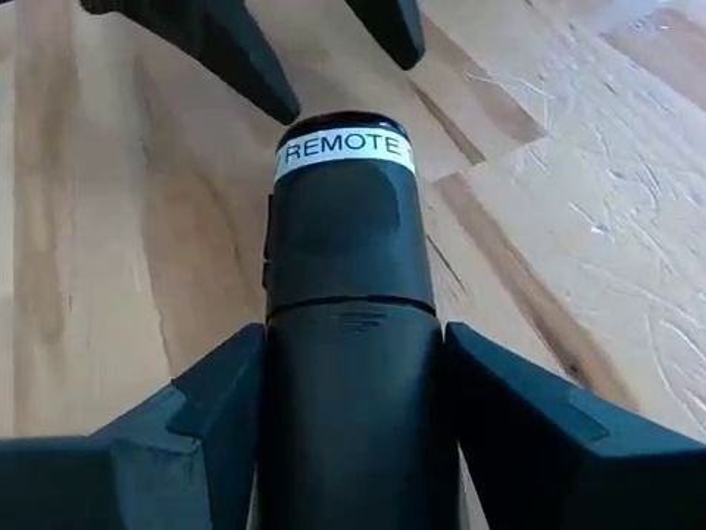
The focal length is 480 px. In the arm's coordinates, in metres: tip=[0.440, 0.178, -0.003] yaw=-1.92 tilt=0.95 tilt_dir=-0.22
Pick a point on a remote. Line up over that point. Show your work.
Remote: at (343, 265)
Going straight down, the gripper lands at: (368, 348)
Error right in the picture ≈ -0.004 m
Error up in the picture ≈ 0.013 m
Picture right, in the arm's axes = (cos(yaw), sin(yaw)) = (cos(-1.92), sin(-1.92)) = (-0.342, -0.940)
Picture up, in the arm's axes = (-sin(yaw), cos(yaw)) = (0.940, -0.342)
Move = error right × picture right + error up × picture up = -0.004 × (-0.342, -0.940) + 0.013 × (0.940, -0.342) = (0.014, -0.001) m
New position = tip + move = (0.440, 0.178) + (0.014, -0.001) = (0.454, 0.177) m
Length of the move = √(0.014² + (-0.001)²) = 0.014 m
Lined up already (within 0.02 m)? 0.014 < 0.02, so yes
